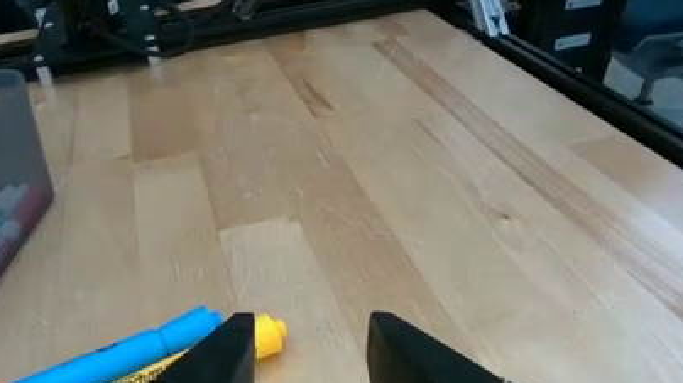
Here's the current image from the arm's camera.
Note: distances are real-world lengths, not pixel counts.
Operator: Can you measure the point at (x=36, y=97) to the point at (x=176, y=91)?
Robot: Roughly 14 cm.
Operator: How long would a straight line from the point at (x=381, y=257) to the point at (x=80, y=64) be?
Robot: Just about 39 cm.
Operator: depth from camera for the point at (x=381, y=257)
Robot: 30 cm or so.
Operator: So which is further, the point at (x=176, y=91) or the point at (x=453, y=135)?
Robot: Looks like the point at (x=176, y=91).
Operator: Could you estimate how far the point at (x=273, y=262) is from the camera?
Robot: Somewhere near 29 cm.
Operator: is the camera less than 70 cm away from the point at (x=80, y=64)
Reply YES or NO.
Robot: YES
